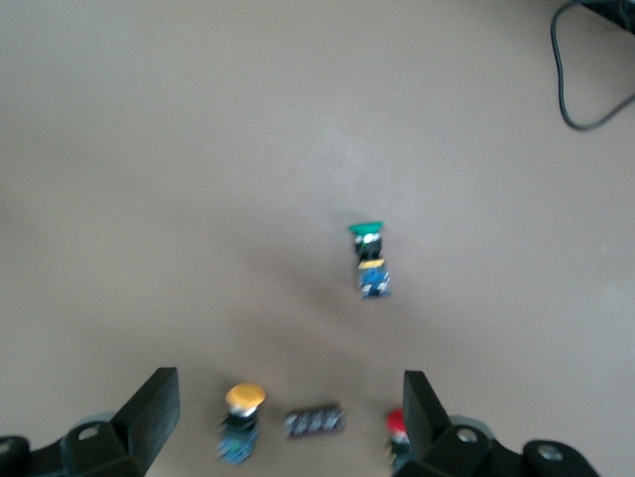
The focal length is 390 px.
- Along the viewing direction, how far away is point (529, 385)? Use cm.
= 42.4
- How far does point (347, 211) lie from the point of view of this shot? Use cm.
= 42.9
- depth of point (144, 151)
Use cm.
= 44.4
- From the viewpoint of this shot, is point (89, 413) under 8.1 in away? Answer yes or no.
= no
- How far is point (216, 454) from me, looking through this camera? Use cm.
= 46.0
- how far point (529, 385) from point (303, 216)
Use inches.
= 12.4
